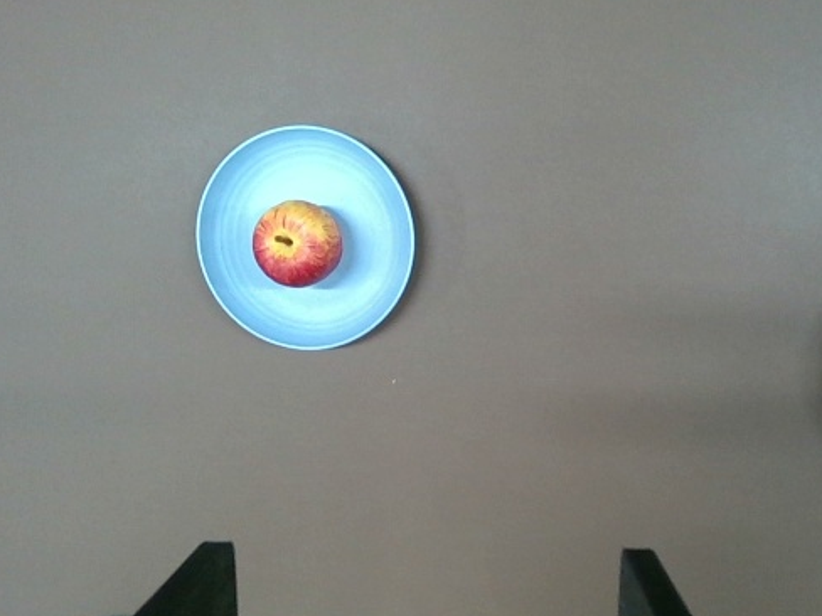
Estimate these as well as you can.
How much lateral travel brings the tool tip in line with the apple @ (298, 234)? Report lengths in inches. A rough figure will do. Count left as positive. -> 5
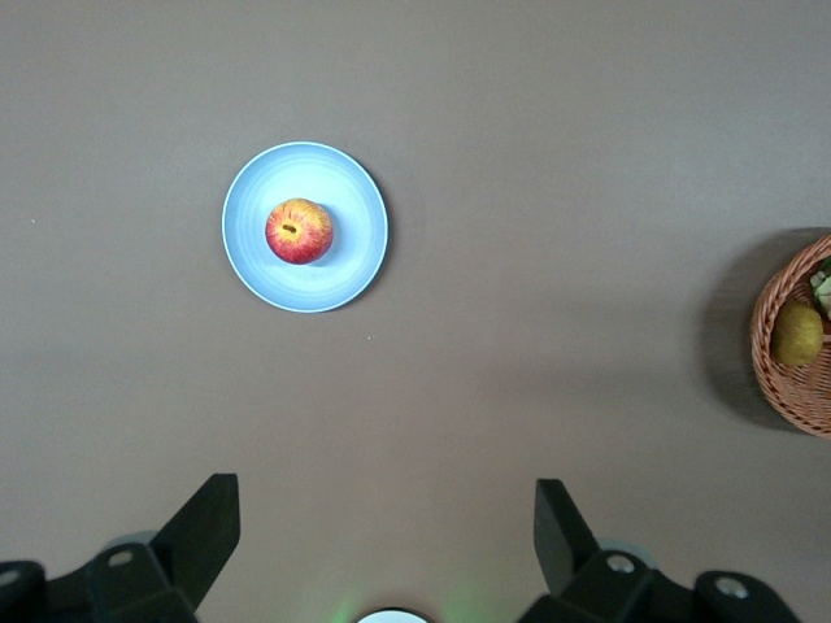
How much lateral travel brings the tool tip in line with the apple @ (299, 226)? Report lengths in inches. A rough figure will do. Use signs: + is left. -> 5
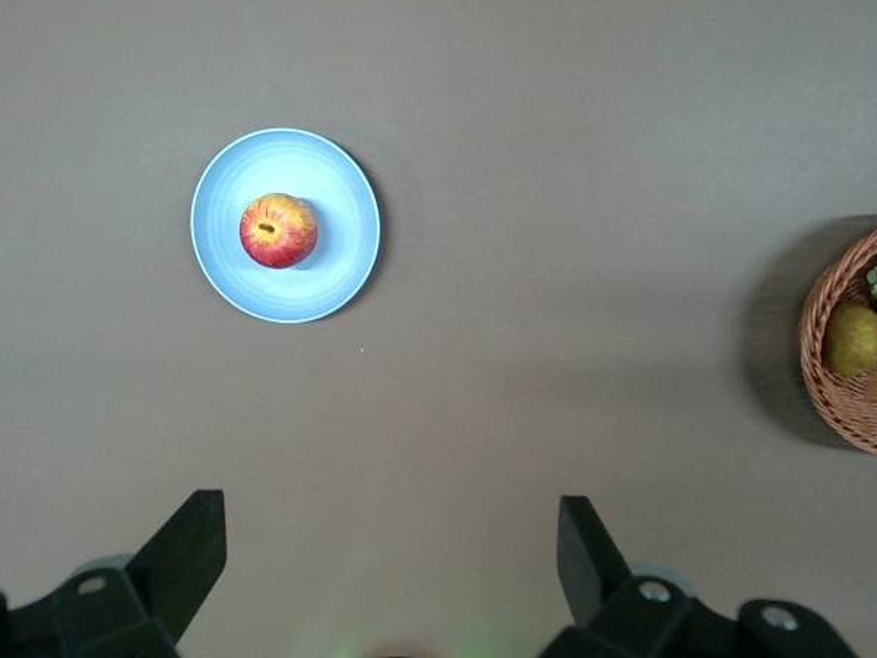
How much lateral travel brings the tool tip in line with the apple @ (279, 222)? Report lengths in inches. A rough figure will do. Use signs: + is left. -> 5
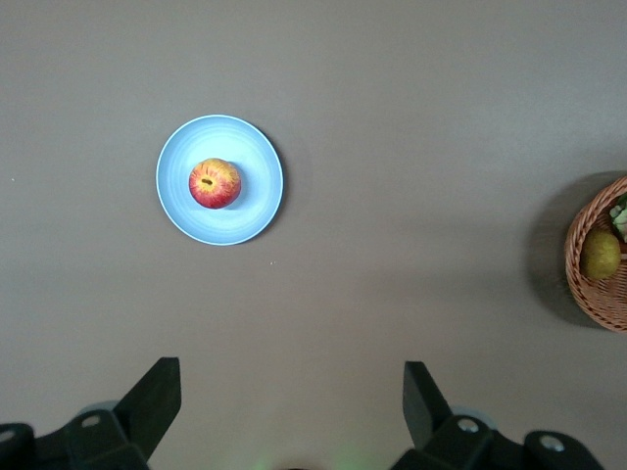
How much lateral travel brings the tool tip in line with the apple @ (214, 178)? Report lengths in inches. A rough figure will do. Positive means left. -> 5
